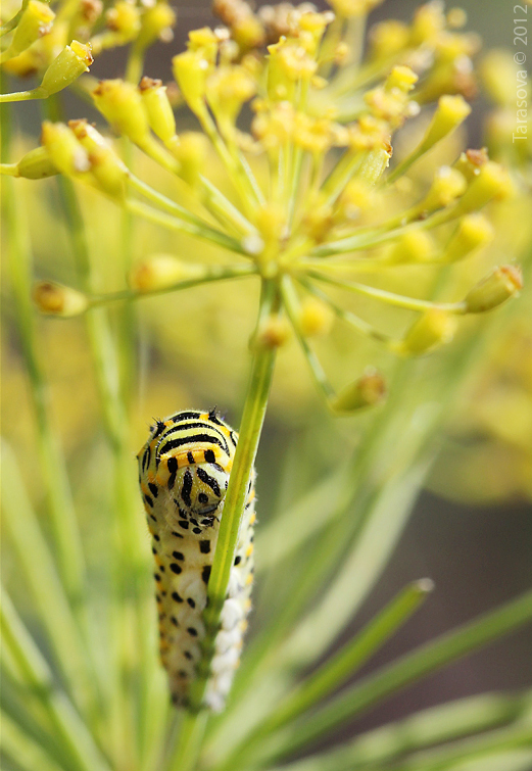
[request] From the image, estimate how long the thin green stalk at (x=179, y=285) really is. (Unit: cm) Just the number.
[reply] 1.4
[request] What's the straight distance from the thin green stalk at (x=179, y=285) over to the yellow flower bud at (x=162, y=273), in cm? Just the number.
[reply] 0.4
